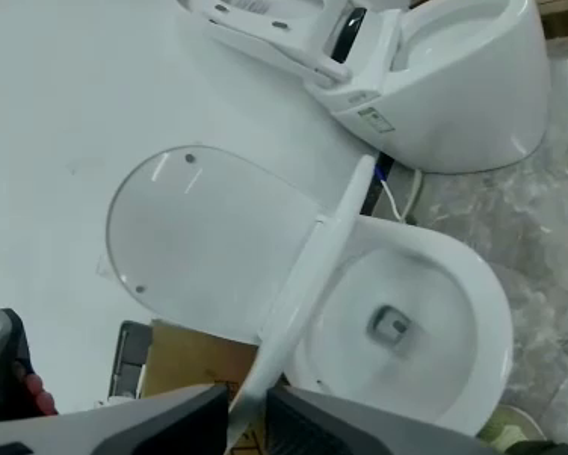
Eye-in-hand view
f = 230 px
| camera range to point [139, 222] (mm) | 371 |
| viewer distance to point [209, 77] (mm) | 651 |
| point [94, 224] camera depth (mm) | 556 |
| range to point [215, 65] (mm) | 653 |
